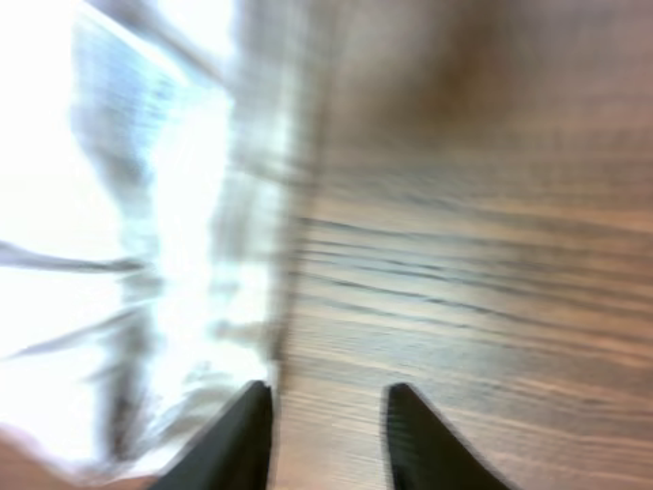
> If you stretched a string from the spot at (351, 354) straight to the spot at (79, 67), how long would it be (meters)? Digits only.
0.133
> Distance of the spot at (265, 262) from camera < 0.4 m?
Yes
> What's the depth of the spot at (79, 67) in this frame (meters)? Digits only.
0.134
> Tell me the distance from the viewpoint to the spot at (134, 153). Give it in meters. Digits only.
0.145
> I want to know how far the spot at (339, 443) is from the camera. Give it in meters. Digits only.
0.197
